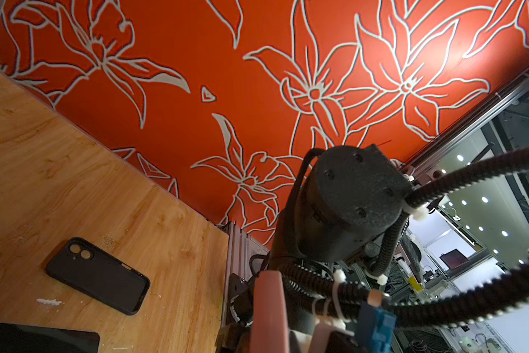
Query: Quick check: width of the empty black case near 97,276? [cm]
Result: 7.5 cm
